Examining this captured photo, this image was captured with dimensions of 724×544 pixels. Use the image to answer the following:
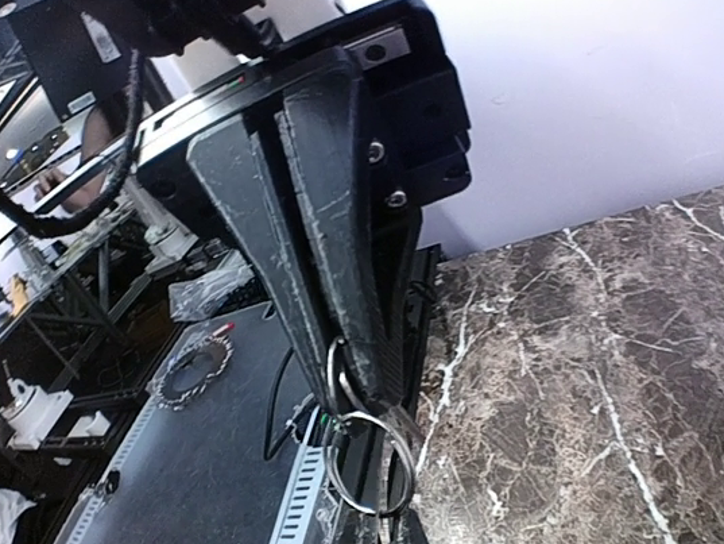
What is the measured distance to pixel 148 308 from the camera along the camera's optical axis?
348.5 cm

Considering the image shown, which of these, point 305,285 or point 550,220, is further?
point 550,220

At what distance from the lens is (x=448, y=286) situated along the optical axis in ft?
1.979

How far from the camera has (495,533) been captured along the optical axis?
299mm

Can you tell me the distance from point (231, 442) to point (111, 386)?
2793 mm

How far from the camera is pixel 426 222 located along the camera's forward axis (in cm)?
68.4

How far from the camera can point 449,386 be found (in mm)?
453

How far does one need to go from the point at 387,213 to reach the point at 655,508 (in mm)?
292

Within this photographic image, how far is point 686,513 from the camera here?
233mm

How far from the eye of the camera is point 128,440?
2.080 feet

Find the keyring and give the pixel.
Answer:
[370,458]

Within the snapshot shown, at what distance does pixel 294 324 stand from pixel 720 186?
65.2 centimetres

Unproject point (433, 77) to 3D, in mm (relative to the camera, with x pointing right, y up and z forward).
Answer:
(21, 58, 129)

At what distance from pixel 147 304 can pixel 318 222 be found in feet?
12.798

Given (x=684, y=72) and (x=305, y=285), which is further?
(x=684, y=72)

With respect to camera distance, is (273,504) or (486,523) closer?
(486,523)

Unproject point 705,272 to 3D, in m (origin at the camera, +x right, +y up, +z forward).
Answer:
(0.364, 0.004, 0.397)

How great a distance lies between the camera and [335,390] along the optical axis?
0.308ft
